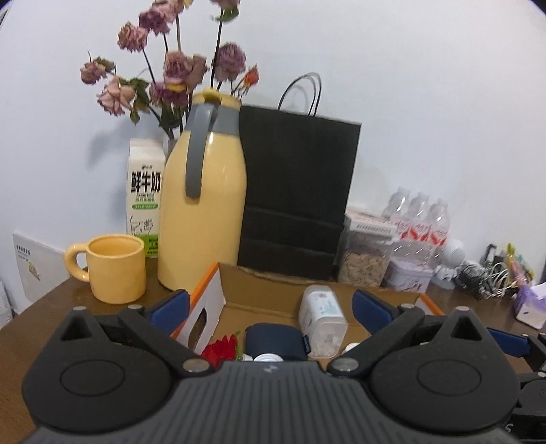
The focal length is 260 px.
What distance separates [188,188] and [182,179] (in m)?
0.03

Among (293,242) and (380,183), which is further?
(380,183)

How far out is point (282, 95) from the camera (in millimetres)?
535

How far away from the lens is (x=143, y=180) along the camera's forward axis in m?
0.43

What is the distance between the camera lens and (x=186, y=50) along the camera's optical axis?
509mm

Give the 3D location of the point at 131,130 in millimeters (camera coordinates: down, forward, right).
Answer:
(-261, 568, -372)

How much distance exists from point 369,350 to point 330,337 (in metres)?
0.24

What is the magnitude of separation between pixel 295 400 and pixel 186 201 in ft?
1.07

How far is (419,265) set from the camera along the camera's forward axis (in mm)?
513

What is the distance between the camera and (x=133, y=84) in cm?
39.0

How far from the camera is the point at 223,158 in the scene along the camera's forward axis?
1.147 ft

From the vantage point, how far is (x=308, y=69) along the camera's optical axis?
1.691 feet

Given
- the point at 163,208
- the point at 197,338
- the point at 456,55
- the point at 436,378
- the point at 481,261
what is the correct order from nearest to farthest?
the point at 436,378 < the point at 197,338 < the point at 163,208 < the point at 456,55 < the point at 481,261

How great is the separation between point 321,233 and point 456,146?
1.555 ft

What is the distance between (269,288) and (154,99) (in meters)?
0.42

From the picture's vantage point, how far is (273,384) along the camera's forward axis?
2.06 inches

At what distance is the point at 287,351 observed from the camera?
25.6 cm

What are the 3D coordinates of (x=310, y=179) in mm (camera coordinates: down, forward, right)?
(-92, 475, 74)

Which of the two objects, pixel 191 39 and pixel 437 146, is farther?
pixel 437 146

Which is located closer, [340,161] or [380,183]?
[340,161]

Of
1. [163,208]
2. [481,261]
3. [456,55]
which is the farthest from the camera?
[481,261]

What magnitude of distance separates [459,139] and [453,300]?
1.413ft

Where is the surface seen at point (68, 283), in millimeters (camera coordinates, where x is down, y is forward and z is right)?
(90, 315, -335)
